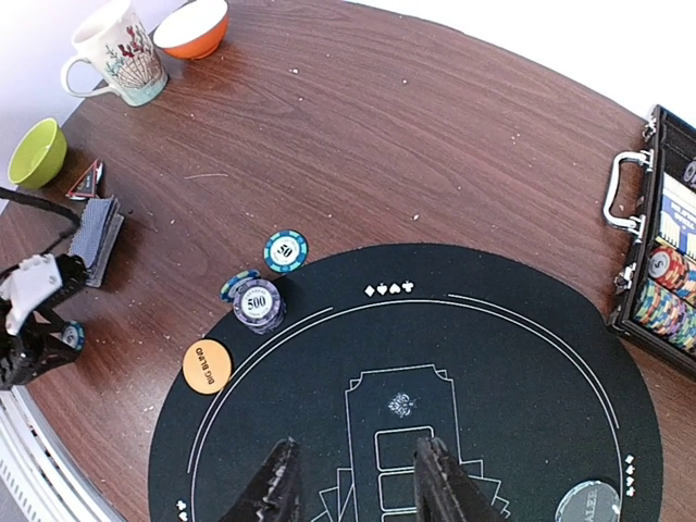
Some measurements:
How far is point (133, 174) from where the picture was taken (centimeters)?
approximately 39 cm

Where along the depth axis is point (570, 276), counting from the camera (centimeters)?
approximately 30 cm

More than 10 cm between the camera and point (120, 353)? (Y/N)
Y

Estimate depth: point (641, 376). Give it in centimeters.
approximately 25 cm

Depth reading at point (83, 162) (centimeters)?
approximately 42 cm

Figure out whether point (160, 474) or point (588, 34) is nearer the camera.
point (160, 474)

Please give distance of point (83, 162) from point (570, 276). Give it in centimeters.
approximately 62 cm

